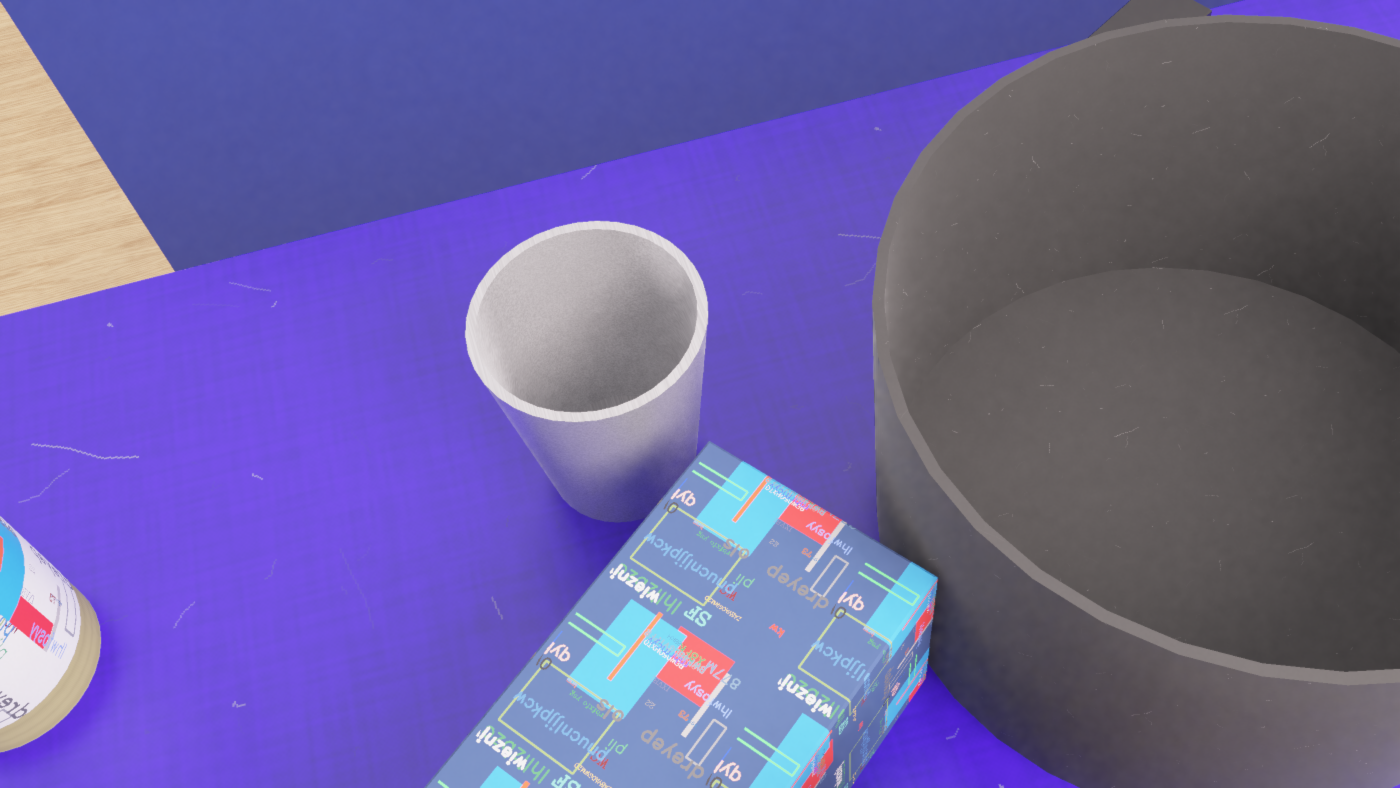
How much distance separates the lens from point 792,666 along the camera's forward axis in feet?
1.205

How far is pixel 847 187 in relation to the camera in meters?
0.541

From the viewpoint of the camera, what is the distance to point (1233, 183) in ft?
1.530

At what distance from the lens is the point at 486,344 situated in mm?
429

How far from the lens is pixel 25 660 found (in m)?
0.428

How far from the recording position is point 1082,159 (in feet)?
1.491

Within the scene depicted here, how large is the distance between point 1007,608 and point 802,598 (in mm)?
53

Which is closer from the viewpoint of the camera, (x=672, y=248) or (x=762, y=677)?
(x=762, y=677)

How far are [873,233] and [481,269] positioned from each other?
144 mm

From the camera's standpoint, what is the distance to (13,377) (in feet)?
1.732

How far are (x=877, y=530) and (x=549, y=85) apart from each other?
0.549 metres

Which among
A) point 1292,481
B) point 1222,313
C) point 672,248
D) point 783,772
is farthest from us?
point 1222,313

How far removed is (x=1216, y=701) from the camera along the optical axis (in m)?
0.331

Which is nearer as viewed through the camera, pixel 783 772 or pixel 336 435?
pixel 783 772

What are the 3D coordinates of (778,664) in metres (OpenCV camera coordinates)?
(0.020, 0.068, 0.368)

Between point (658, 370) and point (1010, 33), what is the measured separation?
0.620 metres

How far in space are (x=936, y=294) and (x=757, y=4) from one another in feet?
1.691

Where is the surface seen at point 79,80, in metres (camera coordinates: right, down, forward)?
(-0.357, -0.180, 0.840)

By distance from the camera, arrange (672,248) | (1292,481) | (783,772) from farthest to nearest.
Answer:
(1292,481) > (672,248) > (783,772)

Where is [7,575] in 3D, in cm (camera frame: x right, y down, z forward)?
(-19.6, 5.1, 41.5)

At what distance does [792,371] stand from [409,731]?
172mm

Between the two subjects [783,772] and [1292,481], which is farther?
[1292,481]

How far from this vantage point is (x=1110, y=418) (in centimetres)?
47.6
